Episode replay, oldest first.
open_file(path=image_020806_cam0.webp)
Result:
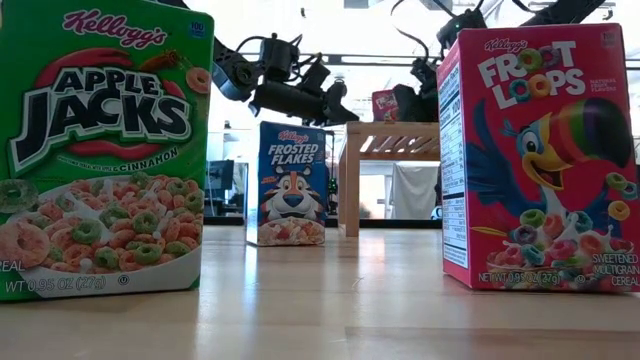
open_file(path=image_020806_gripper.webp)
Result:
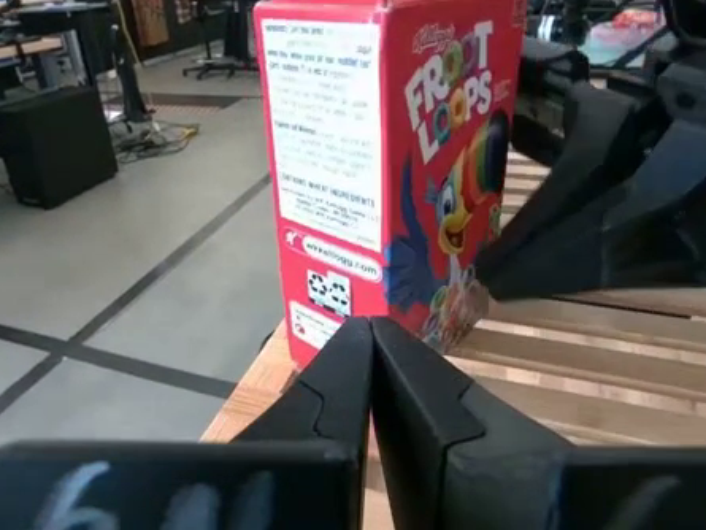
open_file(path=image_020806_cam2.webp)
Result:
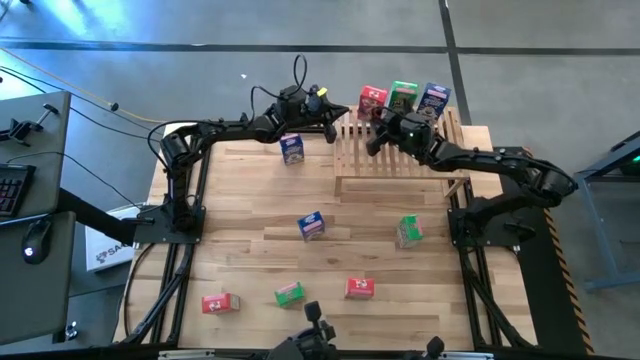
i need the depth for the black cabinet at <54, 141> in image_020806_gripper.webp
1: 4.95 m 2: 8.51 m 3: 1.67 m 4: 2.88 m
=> 4
